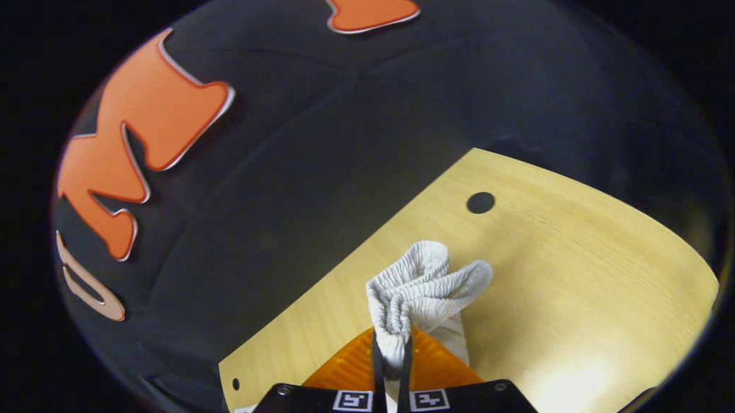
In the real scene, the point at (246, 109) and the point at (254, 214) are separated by 8.2 inches, point to point.
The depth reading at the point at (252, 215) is 14.9 inches.
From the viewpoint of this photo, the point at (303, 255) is 18.5 inches away.
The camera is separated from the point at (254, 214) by 14.9 inches.
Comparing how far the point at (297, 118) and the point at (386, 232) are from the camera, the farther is the point at (386, 232).
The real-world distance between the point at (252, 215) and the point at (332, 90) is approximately 11.0 inches.
